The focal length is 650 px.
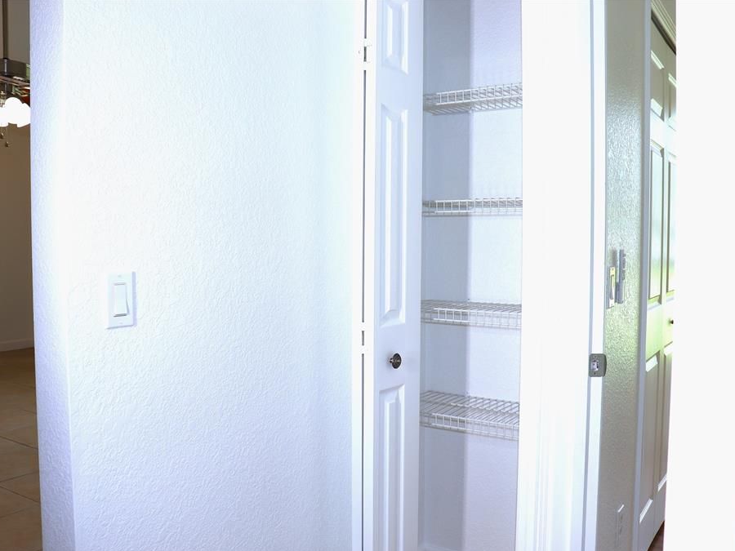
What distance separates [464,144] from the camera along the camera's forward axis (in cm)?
248

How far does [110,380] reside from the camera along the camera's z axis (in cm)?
141

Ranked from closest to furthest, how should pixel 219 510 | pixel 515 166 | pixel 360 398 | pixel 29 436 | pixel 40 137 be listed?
pixel 40 137 → pixel 219 510 → pixel 360 398 → pixel 515 166 → pixel 29 436

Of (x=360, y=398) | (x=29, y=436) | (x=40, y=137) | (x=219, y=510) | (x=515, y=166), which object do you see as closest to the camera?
(x=40, y=137)

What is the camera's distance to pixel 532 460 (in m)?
1.67

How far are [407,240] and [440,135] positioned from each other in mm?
614

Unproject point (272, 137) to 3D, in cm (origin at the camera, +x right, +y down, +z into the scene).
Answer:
(-26, -38, 180)

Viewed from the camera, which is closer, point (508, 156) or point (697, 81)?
point (697, 81)

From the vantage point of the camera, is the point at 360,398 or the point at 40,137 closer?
the point at 40,137

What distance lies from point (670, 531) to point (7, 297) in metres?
7.27

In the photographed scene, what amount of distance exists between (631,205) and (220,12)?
54.1 inches

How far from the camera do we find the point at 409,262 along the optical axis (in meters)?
2.12

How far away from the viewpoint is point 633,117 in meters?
2.09

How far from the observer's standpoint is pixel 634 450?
2.28 m

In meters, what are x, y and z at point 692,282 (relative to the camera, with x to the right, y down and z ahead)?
(0.38, 0.01, 0.76)

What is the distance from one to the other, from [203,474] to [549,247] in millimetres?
1044

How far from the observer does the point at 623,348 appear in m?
2.02

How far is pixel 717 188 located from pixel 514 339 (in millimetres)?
1716

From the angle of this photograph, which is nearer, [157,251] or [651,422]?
[157,251]

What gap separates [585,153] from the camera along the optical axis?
1.63 meters

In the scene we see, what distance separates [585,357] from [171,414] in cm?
104

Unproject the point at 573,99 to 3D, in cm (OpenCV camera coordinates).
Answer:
(51, -44, 160)

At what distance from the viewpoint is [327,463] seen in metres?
2.03
